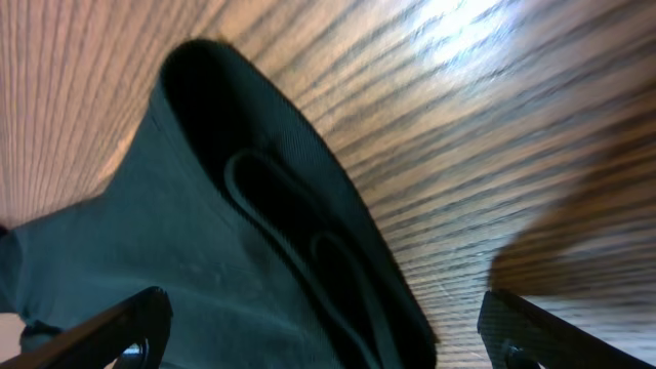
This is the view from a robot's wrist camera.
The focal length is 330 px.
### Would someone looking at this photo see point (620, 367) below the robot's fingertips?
yes

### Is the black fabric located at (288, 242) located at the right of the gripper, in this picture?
no

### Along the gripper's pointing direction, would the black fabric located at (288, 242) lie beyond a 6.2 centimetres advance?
no

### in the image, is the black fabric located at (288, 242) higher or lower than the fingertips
higher

